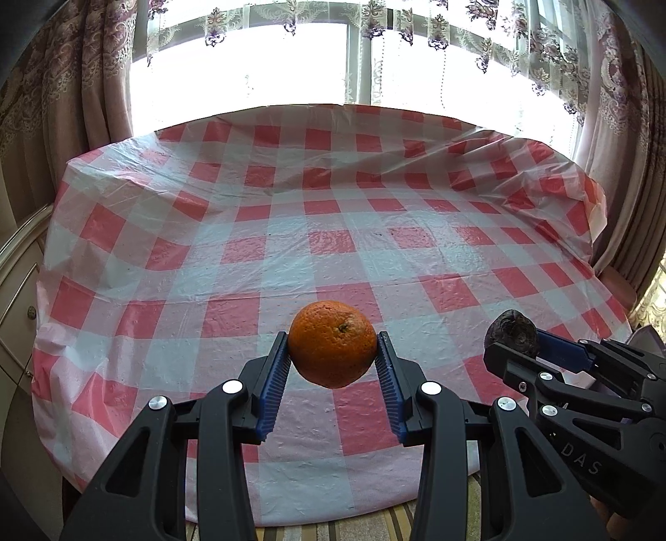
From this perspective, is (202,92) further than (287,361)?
Yes

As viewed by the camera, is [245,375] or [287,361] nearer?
[245,375]

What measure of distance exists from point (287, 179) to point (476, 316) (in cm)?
40.9

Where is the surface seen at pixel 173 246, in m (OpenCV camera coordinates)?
(-0.233, -0.044, 0.317)

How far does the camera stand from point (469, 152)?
0.504m

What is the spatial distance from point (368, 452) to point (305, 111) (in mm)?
600

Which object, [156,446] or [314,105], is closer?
[156,446]

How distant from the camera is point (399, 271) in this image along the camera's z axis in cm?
28.8

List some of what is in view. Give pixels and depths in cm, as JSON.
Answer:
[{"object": "checked worktop", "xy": [316, 217], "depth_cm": 38.8}, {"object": "orange", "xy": [331, 343], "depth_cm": 10.2}]

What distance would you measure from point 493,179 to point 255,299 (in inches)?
21.87

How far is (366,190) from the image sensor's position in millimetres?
484

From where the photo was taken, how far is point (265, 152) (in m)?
0.482

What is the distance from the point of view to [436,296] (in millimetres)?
257

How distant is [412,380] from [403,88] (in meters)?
0.735

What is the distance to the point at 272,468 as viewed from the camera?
0.130 meters

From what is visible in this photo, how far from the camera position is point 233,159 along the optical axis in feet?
1.502

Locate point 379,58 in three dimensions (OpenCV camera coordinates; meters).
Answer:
(0.119, -0.577, 0.490)

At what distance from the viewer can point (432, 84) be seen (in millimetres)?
529
